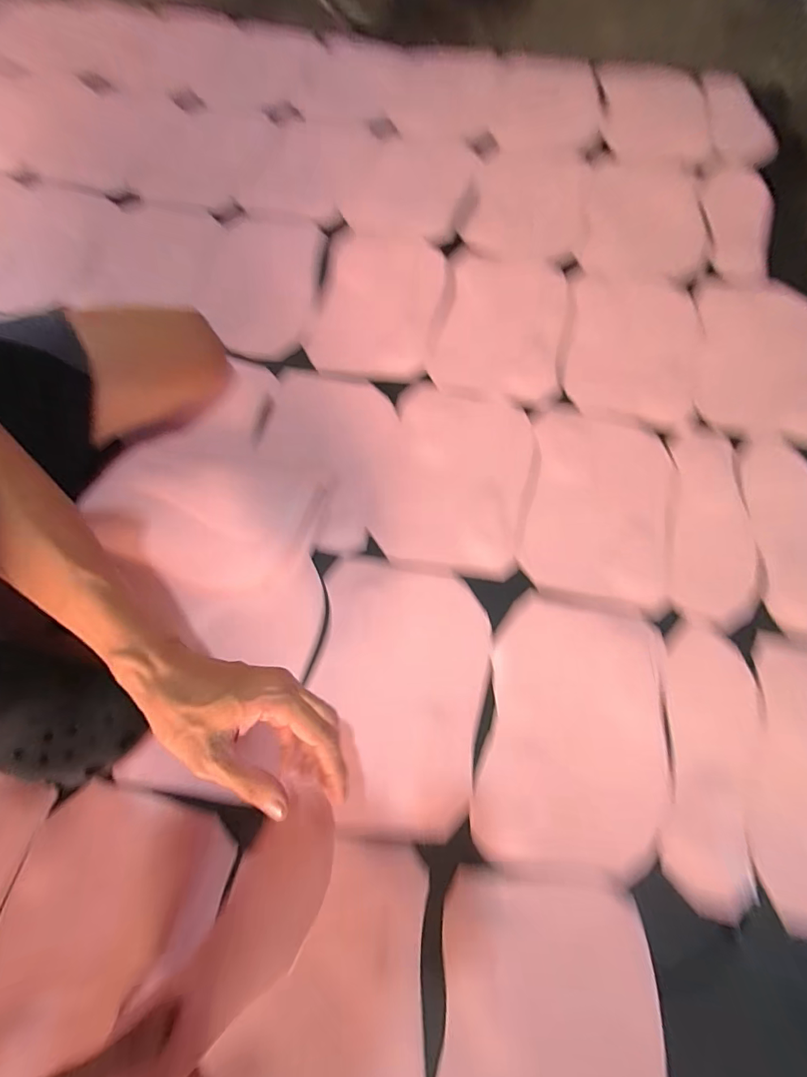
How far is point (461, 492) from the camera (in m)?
0.54
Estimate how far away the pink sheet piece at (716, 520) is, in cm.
52.6
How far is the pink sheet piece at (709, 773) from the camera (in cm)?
43.5
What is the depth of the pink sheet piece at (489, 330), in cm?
63.4
